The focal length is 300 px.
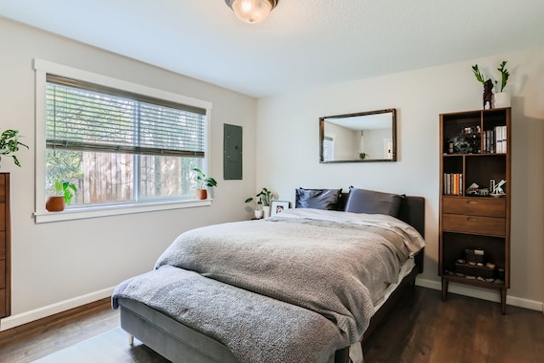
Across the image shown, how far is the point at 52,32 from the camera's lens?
2.47 metres

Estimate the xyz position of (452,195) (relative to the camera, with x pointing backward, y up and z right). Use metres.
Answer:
(-2.95, -0.13, 1.73)

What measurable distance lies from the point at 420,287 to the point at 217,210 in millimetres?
2576

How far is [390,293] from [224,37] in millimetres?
2482

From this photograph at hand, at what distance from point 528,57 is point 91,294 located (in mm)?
4602

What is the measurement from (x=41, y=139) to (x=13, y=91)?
0.41 metres

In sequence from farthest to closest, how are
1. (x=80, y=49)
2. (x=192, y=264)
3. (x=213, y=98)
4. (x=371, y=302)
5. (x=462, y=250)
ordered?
(x=213, y=98)
(x=462, y=250)
(x=80, y=49)
(x=192, y=264)
(x=371, y=302)

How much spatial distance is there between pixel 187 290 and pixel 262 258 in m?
0.51

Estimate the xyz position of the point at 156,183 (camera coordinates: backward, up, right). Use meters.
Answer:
(-3.46, -0.03, -1.34)

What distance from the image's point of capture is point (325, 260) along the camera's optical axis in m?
1.89

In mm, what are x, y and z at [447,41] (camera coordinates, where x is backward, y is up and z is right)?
(-2649, 1223, 1531)

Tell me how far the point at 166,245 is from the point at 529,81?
399 centimetres

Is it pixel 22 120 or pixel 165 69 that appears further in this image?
pixel 165 69

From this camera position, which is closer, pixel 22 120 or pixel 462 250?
pixel 22 120

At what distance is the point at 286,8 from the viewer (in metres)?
2.11

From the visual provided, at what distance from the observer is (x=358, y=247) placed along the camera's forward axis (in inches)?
84.4

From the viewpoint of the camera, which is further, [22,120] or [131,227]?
[131,227]

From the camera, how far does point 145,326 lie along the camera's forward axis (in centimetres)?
193

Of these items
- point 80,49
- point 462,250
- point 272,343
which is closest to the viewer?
point 272,343

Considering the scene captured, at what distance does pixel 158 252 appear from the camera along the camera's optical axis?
3.40 m

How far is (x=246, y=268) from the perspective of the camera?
2020mm

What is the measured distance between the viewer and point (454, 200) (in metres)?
2.91

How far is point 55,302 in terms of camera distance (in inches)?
102
